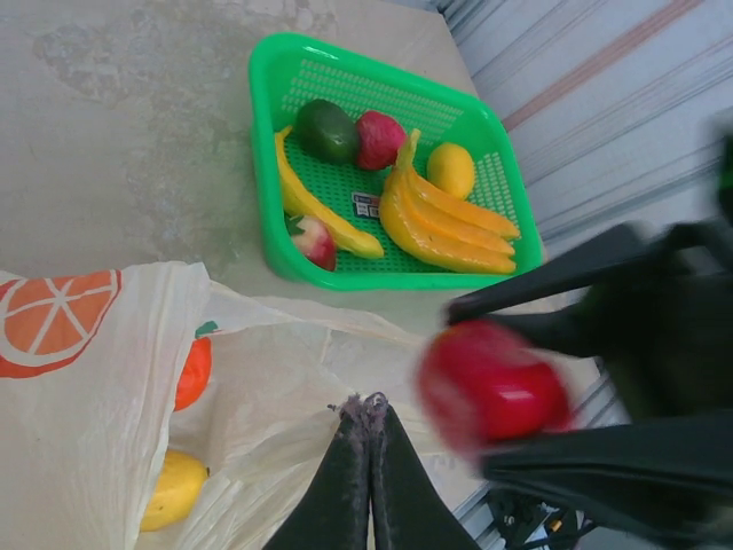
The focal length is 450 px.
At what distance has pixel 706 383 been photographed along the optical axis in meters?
0.145

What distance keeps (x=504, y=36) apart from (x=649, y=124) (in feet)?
0.984

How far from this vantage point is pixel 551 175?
0.794 metres

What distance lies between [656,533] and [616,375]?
6.1 cm

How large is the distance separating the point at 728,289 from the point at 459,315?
0.283 ft

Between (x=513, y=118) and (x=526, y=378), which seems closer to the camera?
(x=526, y=378)

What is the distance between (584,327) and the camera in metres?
0.188

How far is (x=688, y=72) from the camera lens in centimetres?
62.2

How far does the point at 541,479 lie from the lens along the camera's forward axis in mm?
136

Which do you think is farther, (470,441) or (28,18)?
(28,18)

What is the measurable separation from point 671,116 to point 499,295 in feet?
2.184

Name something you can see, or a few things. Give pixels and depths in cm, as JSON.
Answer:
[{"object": "lemon", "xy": [451, 170], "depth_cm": 59.3}, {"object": "dark green fruit", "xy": [326, 130], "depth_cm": 48.4}, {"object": "single banana", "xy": [315, 206], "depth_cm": 45.8}, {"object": "bright green basket", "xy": [266, 172], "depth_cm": 37.4}, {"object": "red fruit", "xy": [378, 140], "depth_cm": 52.1}]

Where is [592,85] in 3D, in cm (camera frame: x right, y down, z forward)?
(37.2, -30.1, 71.3)

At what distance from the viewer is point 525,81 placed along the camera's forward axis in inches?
31.19

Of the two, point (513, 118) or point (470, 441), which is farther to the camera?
point (513, 118)

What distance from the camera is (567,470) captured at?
5.11 inches

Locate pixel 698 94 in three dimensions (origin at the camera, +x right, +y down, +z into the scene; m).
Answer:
(0.472, -0.249, 0.620)

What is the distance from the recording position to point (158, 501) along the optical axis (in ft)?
0.970
